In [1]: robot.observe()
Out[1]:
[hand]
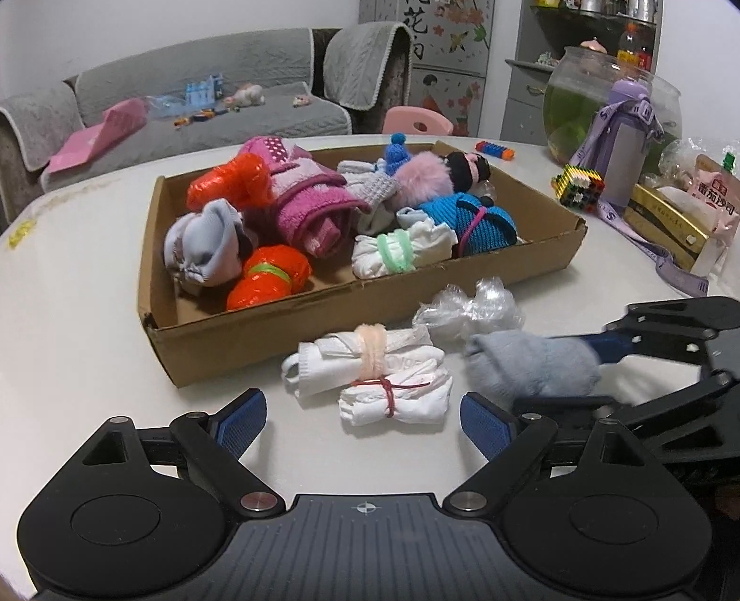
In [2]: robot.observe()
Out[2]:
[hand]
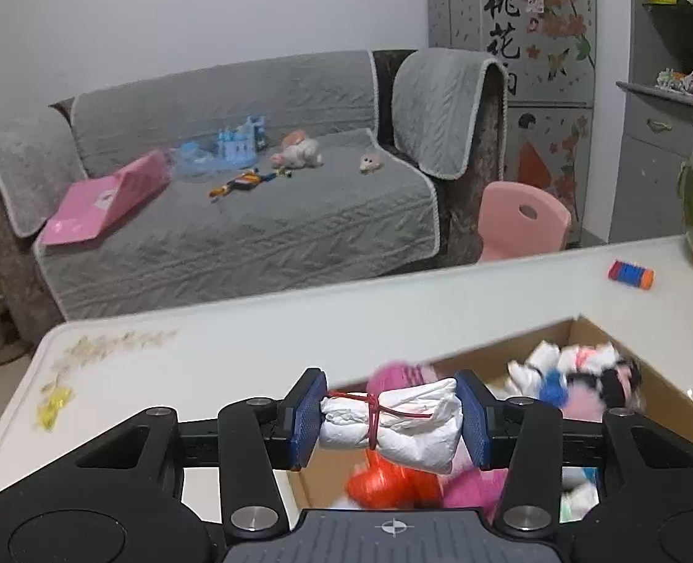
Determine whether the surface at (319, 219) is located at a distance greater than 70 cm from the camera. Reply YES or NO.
YES.

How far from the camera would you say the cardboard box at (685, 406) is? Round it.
31 cm.

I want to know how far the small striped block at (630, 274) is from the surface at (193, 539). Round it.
67 cm.

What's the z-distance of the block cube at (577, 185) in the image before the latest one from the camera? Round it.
38 cm.

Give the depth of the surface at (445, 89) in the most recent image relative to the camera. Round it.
116 cm.

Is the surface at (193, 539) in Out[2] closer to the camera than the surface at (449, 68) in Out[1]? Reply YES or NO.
YES.

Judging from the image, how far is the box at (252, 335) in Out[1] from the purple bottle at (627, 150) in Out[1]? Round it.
50 cm.

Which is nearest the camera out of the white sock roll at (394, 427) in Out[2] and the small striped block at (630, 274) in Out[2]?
The white sock roll.

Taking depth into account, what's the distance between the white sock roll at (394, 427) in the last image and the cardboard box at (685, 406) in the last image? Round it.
33 cm.

